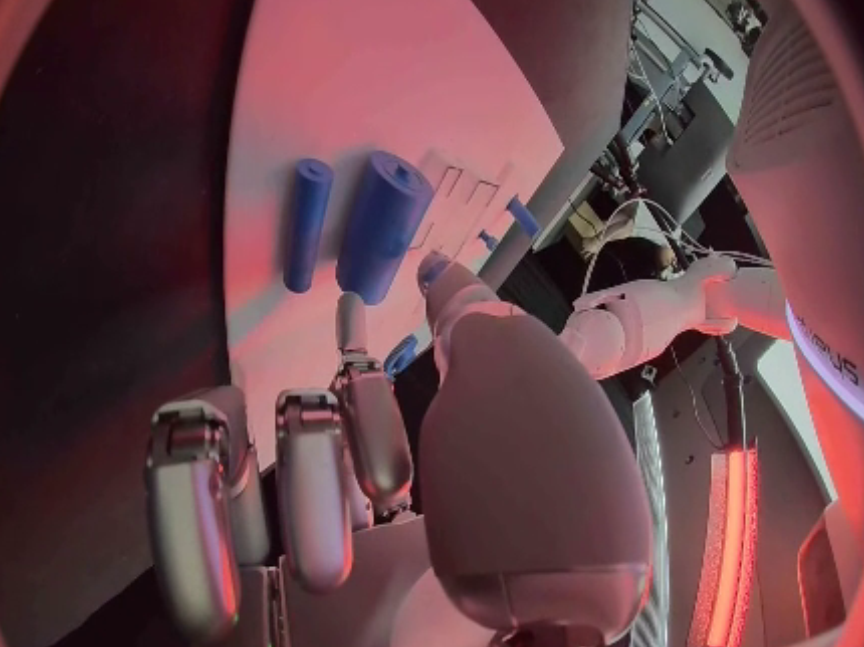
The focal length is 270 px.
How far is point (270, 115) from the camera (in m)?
0.07
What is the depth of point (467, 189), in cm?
16.4
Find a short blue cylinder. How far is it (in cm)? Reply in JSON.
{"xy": [392, 201], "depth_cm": 10.6}
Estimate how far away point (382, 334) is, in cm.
29.6
